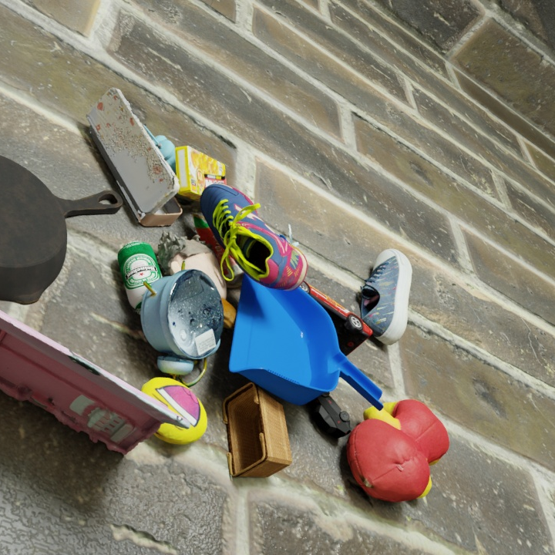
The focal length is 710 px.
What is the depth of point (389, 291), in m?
1.284
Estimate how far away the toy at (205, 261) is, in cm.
102.7
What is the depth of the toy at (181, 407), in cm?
87.1
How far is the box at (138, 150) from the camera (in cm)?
112.7
